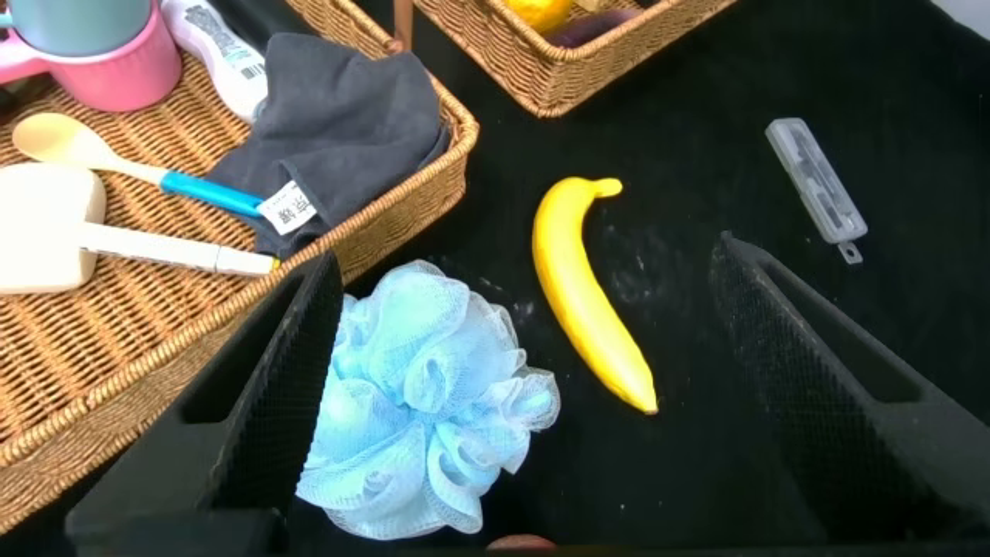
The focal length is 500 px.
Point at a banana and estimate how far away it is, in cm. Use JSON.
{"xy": [588, 291], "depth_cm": 34.1}
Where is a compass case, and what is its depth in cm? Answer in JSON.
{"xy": [814, 175], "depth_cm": 44.2}
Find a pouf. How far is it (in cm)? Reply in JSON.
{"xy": [421, 398], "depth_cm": 22.6}
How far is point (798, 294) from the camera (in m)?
0.094
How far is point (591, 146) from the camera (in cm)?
43.4
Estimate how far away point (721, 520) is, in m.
0.317
